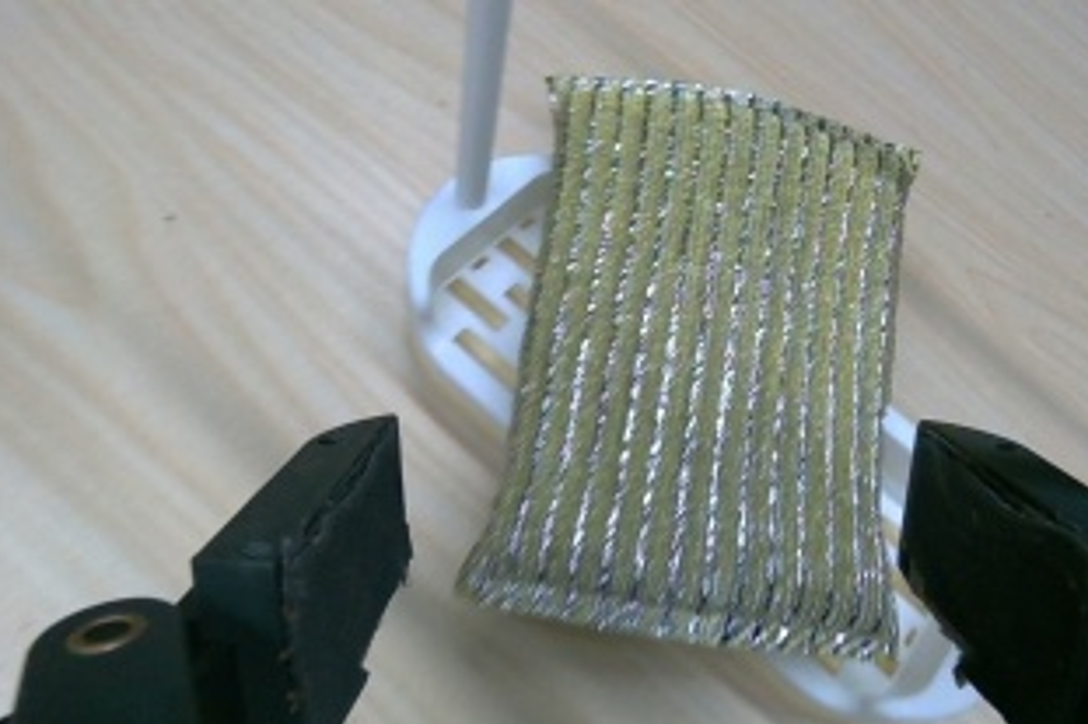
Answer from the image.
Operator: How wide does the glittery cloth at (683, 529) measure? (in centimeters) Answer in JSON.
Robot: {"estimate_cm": 8.1}
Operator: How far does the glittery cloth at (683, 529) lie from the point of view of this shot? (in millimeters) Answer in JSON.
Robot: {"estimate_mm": 153}
